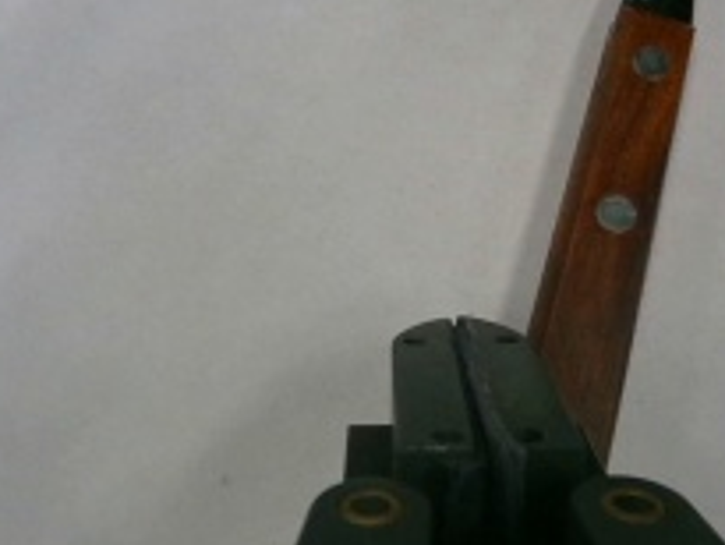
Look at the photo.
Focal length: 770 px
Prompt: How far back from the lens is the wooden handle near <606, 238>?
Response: About 11.0 cm

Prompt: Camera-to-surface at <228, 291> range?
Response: About 12.4 cm

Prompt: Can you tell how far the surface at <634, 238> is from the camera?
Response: About 11.3 cm

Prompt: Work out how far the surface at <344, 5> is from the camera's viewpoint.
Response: About 13.9 cm

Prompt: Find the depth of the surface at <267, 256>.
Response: About 12.5 cm

